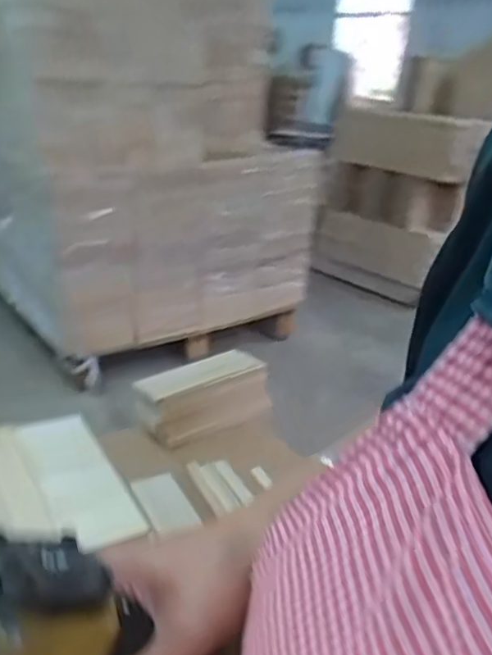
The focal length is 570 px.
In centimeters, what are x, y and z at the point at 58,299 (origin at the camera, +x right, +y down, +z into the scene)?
(-67.2, -10.0, 201.9)

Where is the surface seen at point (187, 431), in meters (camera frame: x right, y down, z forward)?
(-0.117, 0.208, 1.118)

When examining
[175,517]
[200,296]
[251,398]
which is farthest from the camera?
[200,296]

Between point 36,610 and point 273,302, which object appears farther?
point 273,302

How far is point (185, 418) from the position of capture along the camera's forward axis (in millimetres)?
1096

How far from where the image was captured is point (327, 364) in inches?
92.02

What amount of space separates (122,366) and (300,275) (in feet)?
3.061

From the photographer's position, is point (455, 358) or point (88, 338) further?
point (88, 338)

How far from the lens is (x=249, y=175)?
2297 mm

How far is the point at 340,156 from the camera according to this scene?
2.766 metres

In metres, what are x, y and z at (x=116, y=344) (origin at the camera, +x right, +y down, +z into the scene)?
(-0.488, 0.064, 2.108)

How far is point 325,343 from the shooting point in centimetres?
242.9

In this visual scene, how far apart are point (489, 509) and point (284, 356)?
2.236 metres

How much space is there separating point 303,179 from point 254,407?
1396 mm

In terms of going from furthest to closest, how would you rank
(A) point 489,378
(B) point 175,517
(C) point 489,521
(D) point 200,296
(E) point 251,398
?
(D) point 200,296
(E) point 251,398
(B) point 175,517
(A) point 489,378
(C) point 489,521

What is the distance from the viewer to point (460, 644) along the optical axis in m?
0.142

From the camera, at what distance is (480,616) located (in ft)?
0.466

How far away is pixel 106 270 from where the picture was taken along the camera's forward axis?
6.683 ft

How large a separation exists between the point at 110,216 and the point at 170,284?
381 millimetres

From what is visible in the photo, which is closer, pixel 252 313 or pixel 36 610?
pixel 36 610

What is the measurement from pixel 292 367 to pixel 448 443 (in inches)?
85.00

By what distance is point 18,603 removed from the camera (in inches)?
8.01

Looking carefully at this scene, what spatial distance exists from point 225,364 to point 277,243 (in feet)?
4.429
